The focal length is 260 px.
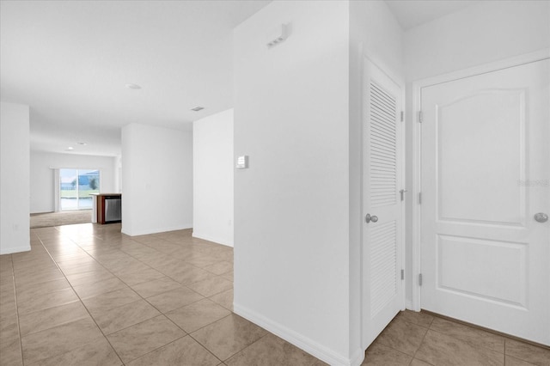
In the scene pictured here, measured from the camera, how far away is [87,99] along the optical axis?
4.51 metres

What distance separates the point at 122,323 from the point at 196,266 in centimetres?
163

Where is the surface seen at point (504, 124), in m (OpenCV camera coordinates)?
(1.82, -0.47, 2.09)

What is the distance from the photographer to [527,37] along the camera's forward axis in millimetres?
2008

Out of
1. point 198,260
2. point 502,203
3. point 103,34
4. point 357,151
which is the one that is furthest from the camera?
point 198,260

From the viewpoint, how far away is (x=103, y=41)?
2705mm

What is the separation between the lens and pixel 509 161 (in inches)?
81.5

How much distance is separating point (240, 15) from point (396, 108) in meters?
1.63

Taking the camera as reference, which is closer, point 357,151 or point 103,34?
point 357,151

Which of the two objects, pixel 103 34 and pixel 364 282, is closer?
pixel 364 282

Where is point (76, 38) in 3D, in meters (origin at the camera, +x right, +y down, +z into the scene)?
(-1.98, -1.45, 2.63)

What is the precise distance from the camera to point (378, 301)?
207 cm

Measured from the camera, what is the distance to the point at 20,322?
2332 millimetres

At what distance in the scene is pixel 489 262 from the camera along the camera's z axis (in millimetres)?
2156

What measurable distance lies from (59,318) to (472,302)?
3.66m

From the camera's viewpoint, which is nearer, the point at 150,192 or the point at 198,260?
the point at 198,260

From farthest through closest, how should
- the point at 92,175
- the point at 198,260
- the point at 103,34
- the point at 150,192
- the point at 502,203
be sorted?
the point at 92,175
the point at 150,192
the point at 198,260
the point at 103,34
the point at 502,203

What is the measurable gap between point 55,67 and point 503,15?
4.69 m

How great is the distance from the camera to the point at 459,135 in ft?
7.55

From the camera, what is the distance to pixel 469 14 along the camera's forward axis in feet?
7.30

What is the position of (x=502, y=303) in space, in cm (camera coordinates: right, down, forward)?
(181, 96, 210)

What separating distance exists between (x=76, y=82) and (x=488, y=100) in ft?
16.2

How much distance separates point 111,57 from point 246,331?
3.28 metres
